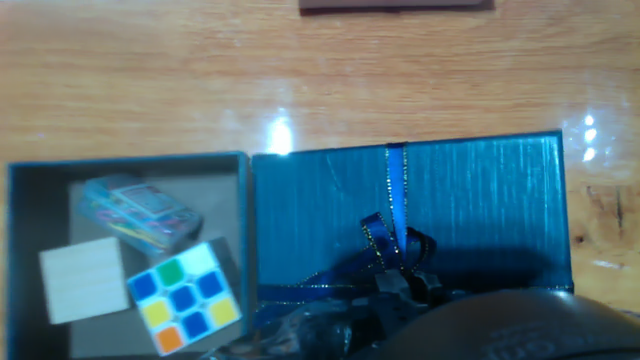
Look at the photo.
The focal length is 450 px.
**Question:** To push the multicoloured puzzle cube located at (185, 298) toward the beige cube located at (85, 280), should I put my hand on the right or left side of the multicoloured puzzle cube located at (185, 298), as seen from the camera?
A) right
B) left
**Answer:** A) right

**Question:** Would the beige cube located at (85, 280) mostly fit inside a crop of the image's right half?
A) no
B) yes
**Answer:** A) no

**Question:** Panning which way, left or right, would be a mistake if you want the multicoloured puzzle cube located at (185, 298) centred in the shot?
A) right
B) left
**Answer:** A) right

